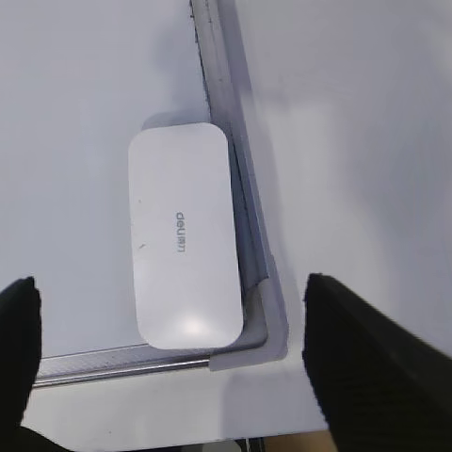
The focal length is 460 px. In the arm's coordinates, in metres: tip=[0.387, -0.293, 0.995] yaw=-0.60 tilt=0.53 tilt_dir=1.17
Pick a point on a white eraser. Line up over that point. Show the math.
White eraser: at (181, 235)
Spot straight below the gripper: (195, 275)
Error right in the picture ≈ -0.008 m
Error up in the picture ≈ 0.024 m
Picture right, in the arm's axes = (cos(yaw), sin(yaw)) = (cos(-0.60), sin(-0.60)) = (0.825, -0.565)
Picture up, in the arm's axes = (-sin(yaw), cos(yaw)) = (0.565, 0.825)
Move = error right * picture right + error up * picture up = -0.008 * (0.825, -0.565) + 0.024 * (0.565, 0.825) = (0.007, 0.024) m
Goal = tip + move = (0.387, -0.293) + (0.007, 0.024) = (0.394, -0.269) m
Distance to move = sqrt(0.007^2 + 0.024^2) = 0.025 m
Already lined up (within 0.02 m)? 0.025 >= 0.02, so no
